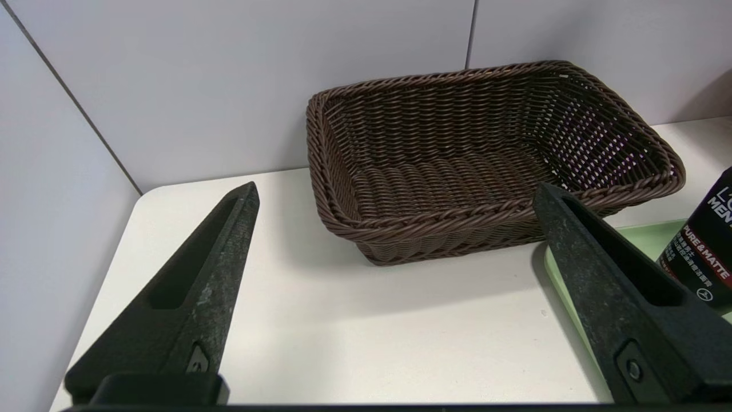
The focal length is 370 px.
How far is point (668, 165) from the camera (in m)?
0.29
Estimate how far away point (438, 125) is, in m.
0.42
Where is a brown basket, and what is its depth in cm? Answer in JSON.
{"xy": [436, 146], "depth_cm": 43.6}
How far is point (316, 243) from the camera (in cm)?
38.3
